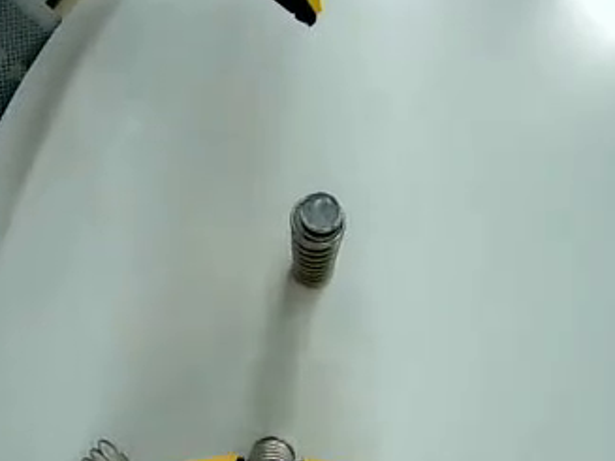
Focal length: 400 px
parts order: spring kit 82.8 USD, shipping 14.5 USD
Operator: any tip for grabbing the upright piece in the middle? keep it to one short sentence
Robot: Grip it gently around its sides and keep it vertical, since it could tip over easily.
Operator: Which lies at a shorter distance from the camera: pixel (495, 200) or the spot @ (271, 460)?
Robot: spot @ (271, 460)
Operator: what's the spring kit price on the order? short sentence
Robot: The spring kit costs 82.8 USD.
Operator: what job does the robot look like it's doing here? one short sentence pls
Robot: It seems to be handling or assembling small metal spring parts, though the exact step isn't clear.
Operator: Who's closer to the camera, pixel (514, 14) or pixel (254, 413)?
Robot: pixel (254, 413)
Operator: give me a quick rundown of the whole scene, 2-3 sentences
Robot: A metal cylinder with a coil around it stands upright on a smooth white surface. Another coiled metal piece and a loose wire coil are partly visible at the bottom edge, near some yellow parts. A black and yellow tip pokes in at the top, and there's grey textured material in the top left corner.
